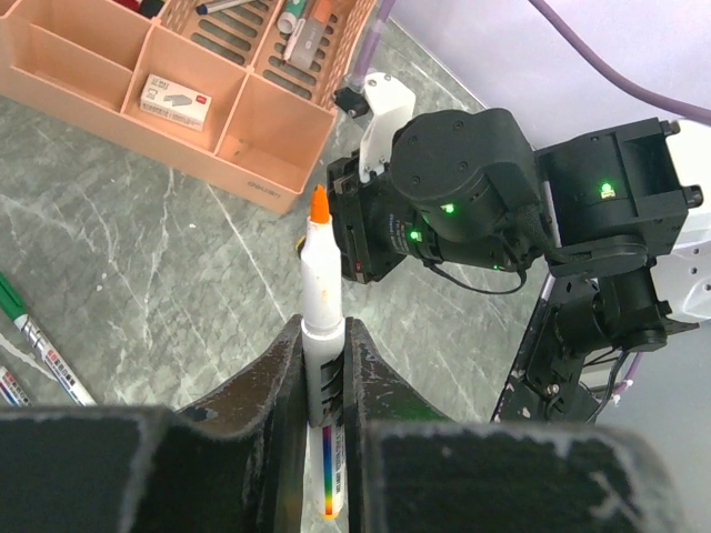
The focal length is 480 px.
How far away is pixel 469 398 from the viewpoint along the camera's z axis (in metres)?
0.490

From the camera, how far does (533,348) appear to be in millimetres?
549

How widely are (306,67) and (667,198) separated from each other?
40.8 centimetres

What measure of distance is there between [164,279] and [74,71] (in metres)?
0.186

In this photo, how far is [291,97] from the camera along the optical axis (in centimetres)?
41.7

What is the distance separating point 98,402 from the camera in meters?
0.342

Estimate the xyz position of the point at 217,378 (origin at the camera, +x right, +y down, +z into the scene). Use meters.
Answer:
(-0.112, 0.090, 0.386)

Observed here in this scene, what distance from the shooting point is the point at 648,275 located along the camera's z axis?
0.460 metres

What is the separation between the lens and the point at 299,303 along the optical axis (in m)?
0.444

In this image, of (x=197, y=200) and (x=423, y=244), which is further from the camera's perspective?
(x=197, y=200)

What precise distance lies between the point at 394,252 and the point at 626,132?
0.184 metres

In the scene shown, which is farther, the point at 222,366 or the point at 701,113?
the point at 222,366

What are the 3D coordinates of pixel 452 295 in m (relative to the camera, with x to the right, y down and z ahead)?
(0.107, 0.033, 0.531)

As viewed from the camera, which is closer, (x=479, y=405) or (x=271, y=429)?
(x=271, y=429)

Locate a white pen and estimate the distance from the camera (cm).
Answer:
(322,272), 9.8 cm

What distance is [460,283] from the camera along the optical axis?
1.761 ft

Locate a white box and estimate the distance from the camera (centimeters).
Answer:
(176, 99), 41.4 centimeters

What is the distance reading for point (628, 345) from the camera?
0.483m

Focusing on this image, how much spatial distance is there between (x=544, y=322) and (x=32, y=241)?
1.708 ft
